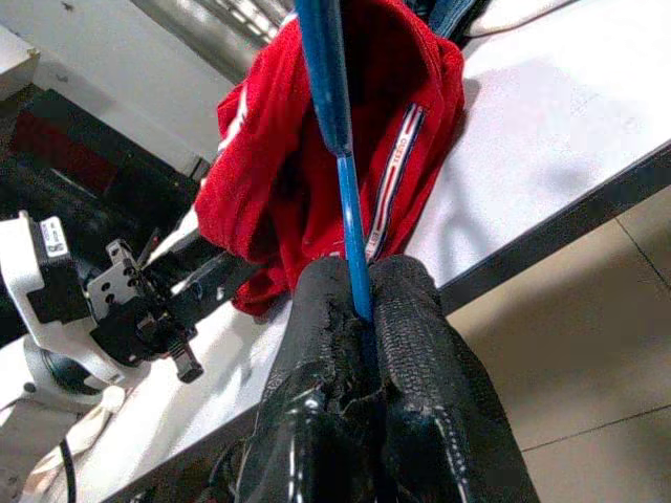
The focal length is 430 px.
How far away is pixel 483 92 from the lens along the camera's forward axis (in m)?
0.237

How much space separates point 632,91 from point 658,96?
0.012 metres

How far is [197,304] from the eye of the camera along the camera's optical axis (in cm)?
26.0

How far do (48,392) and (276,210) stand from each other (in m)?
0.174

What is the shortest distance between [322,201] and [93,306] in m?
0.140

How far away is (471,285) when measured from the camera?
0.176 meters

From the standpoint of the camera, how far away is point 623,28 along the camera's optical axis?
0.178m

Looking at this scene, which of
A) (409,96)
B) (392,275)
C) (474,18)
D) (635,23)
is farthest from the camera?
(474,18)

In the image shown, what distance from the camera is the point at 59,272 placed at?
0.203 metres

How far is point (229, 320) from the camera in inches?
13.49

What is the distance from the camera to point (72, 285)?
0.697ft

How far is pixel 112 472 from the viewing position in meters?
0.384

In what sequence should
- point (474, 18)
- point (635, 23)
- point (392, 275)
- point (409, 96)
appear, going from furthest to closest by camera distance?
point (474, 18) → point (409, 96) → point (635, 23) → point (392, 275)

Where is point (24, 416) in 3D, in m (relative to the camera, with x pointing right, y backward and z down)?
(-0.182, -0.246, 0.100)

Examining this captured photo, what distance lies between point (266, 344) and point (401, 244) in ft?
0.347

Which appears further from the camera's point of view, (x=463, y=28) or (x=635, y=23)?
(x=463, y=28)

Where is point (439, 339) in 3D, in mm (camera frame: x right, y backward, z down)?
(16, -64, 14)

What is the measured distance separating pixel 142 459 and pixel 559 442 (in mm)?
754

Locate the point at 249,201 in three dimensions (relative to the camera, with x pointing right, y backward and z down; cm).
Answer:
(-4.4, -21.1, -2.2)

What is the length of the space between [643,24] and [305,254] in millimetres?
183

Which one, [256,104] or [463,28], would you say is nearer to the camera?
[256,104]

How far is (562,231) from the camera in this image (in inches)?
6.15
